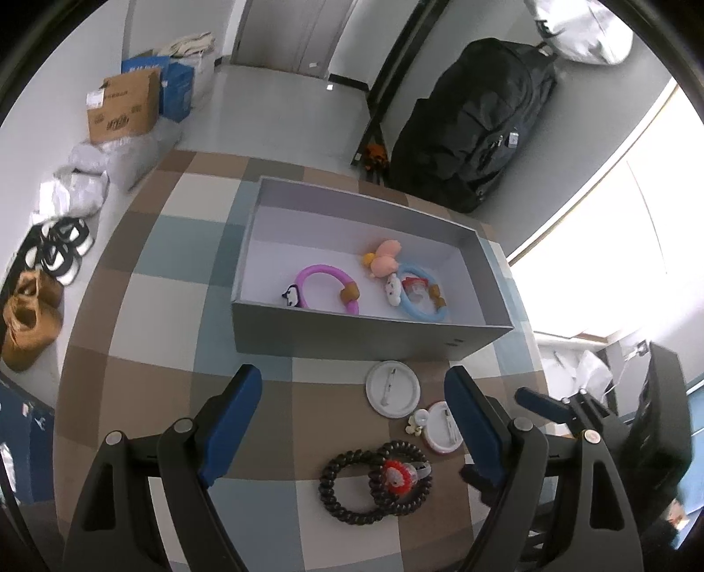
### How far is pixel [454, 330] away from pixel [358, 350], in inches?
2.4in

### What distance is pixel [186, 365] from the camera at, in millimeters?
141mm

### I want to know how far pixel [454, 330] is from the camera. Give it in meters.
0.154m

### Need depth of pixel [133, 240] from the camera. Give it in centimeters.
16.2cm

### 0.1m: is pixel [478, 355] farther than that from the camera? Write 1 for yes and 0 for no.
1

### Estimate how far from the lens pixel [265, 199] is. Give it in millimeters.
172mm

